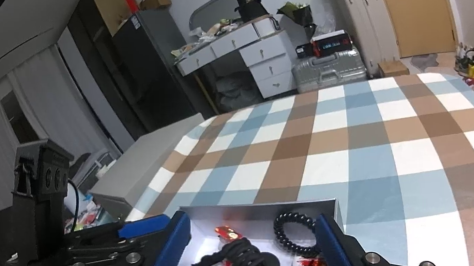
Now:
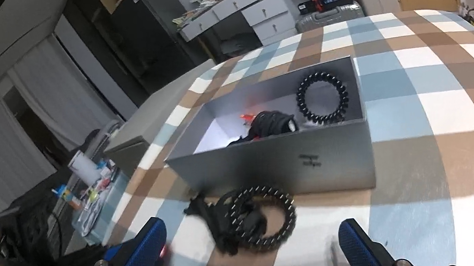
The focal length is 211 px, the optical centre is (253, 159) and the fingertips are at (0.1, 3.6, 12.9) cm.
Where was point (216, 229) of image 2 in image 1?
out of view
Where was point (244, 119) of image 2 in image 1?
[218, 233]
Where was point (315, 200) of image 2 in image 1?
out of view
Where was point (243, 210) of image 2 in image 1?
out of view
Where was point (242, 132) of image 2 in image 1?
[216, 244]
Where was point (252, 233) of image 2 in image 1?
out of view
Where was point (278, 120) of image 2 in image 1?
[248, 262]
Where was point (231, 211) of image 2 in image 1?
out of view
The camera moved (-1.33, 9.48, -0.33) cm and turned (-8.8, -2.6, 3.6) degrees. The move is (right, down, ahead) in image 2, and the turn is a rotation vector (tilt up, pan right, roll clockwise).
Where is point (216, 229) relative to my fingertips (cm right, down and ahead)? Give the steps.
Match in image 1: out of view, so can't triangulate
Estimated depth ~ 15.6 cm
Right of the camera ~ -2.9 cm
Down from the camera ~ 5.5 cm
Offset = (right, down, depth) - fingertips = (-2.9, 5.5, 15.6) - (0.1, 3.6, 12.9) = (-3.0, 1.9, 2.7) cm
Between the fingers? no
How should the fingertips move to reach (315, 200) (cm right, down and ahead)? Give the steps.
Match in image 1: out of view, so can't triangulate
Estimated depth ~ 16.0 cm
Right of the camera ~ 4.9 cm
Down from the camera ~ 3.3 cm
Offset = (right, down, depth) - fingertips = (4.9, 3.3, 16.0) - (0.1, 3.6, 12.9) = (4.8, -0.3, 3.1) cm
Between the fingers? no
